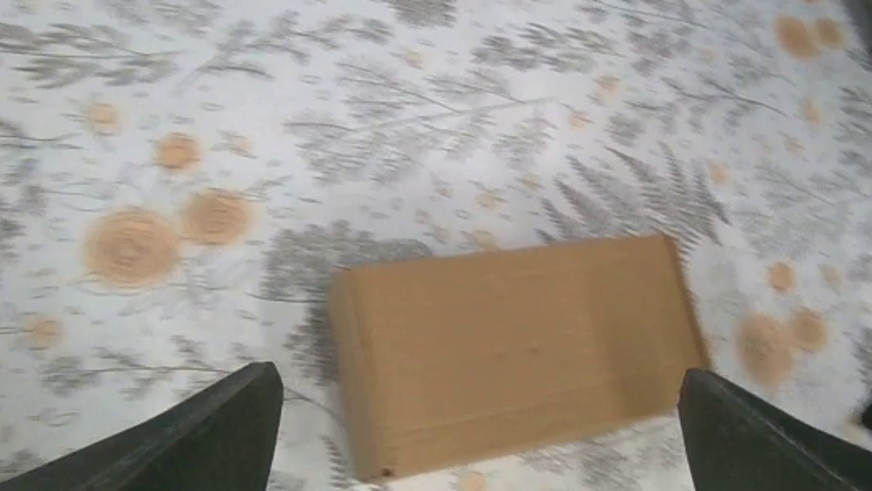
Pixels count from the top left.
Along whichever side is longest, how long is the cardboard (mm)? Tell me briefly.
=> 183 millimetres end to end.
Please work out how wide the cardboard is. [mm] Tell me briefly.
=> 92 millimetres, roughly.
